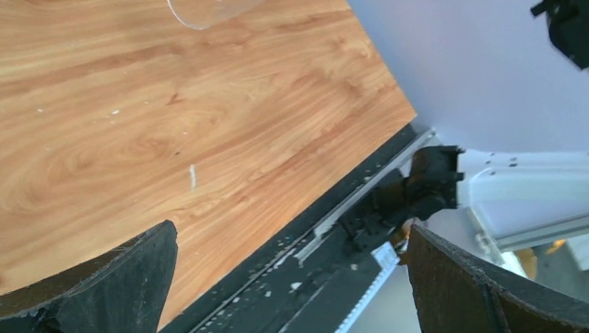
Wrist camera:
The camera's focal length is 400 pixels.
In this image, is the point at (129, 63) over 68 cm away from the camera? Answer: Nope
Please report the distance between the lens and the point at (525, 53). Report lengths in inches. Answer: 28.3
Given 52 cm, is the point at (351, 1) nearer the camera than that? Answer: Nope
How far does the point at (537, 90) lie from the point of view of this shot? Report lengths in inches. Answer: 28.7
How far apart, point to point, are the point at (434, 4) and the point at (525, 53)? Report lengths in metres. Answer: 0.187
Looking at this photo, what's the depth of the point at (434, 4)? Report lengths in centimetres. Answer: 77.4
